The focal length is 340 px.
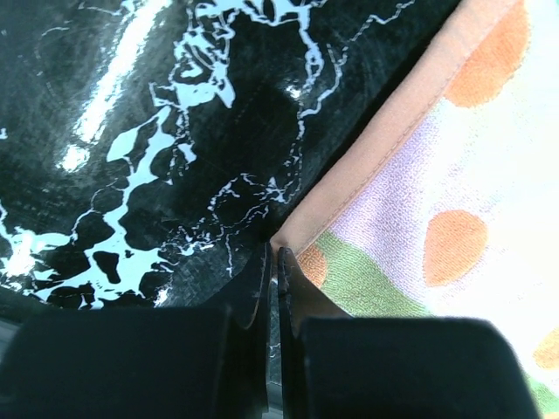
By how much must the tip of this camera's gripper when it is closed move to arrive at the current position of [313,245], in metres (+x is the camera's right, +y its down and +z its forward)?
(0.017, -0.004, 0.007)

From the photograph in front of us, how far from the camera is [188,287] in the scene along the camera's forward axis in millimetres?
157

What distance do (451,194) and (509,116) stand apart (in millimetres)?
39

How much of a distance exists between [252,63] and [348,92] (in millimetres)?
37

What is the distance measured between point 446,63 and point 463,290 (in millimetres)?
118

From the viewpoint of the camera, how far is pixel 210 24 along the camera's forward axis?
0.361 ft

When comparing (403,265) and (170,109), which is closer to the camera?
(170,109)

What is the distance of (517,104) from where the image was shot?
0.138 m

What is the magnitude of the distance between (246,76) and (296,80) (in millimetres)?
18

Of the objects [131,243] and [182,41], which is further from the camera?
[131,243]

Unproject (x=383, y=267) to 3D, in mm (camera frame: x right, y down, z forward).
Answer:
(51, 27, 167)

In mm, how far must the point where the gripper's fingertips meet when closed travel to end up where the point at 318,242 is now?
21

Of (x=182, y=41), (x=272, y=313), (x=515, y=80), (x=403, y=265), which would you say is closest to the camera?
(x=272, y=313)

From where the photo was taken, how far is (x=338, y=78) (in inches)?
4.88

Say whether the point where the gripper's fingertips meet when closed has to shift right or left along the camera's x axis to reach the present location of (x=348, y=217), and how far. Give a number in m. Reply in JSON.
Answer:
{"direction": "right", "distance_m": 0.032}

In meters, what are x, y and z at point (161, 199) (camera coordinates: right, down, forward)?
(-0.048, -0.005, 0.135)

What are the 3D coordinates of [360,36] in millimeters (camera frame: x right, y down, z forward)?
(28, -62, 118)

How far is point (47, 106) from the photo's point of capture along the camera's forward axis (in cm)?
11.4

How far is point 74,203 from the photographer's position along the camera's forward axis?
130mm

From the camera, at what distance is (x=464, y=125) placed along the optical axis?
5.46 inches

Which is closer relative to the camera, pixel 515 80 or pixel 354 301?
pixel 515 80

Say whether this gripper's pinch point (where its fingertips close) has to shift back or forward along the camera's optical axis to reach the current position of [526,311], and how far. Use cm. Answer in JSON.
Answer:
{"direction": "forward", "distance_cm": 4.8}

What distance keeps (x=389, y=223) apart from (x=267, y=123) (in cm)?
7.3

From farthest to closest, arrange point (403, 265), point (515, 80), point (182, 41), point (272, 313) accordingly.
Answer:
point (403, 265) → point (515, 80) → point (182, 41) → point (272, 313)

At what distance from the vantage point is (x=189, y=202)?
0.451ft

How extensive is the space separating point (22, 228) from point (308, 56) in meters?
0.127

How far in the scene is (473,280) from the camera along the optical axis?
180 millimetres
